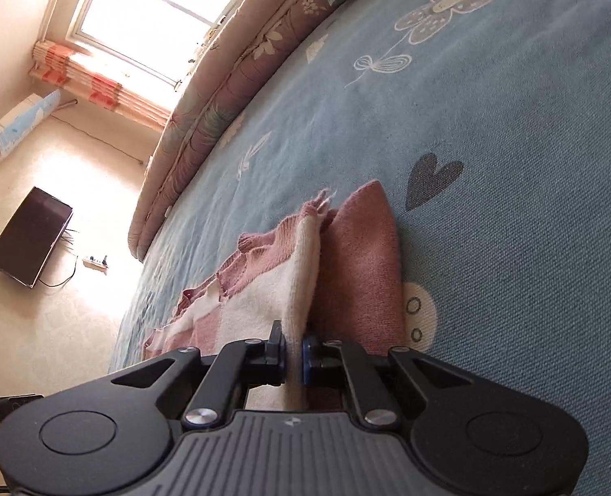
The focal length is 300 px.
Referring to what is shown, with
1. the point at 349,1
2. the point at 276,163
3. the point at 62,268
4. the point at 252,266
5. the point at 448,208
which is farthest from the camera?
the point at 62,268

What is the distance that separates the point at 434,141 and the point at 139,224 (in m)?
1.60

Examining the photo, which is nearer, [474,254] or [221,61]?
[474,254]

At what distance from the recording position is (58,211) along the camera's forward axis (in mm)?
1665

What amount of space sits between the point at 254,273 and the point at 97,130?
120.81 inches

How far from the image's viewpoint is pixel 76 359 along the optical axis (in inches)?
56.39

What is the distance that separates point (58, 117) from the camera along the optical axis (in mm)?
2012

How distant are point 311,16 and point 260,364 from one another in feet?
2.89

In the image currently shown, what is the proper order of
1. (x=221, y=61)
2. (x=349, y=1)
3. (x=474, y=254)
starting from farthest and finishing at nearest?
(x=221, y=61), (x=349, y=1), (x=474, y=254)

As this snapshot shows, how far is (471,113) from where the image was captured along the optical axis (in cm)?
14.9

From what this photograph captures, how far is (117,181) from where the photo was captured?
2278mm

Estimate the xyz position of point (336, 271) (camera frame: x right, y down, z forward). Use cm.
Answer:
(1.7, 1.3, 16.8)

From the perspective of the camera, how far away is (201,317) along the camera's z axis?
0.968 feet

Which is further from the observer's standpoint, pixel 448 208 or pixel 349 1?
pixel 349 1

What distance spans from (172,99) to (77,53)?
1.16m

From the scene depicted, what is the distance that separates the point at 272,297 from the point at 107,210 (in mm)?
2499

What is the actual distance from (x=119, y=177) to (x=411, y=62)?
2763 millimetres

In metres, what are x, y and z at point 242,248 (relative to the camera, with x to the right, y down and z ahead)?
(-0.063, 0.000, 0.300)

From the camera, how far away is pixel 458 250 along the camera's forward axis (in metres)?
0.13

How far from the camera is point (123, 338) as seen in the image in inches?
39.77

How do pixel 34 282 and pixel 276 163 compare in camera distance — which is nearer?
pixel 276 163

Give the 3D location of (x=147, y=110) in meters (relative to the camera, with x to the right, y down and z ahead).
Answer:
(-1.416, -1.269, 2.290)

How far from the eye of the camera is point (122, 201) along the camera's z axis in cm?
223.5
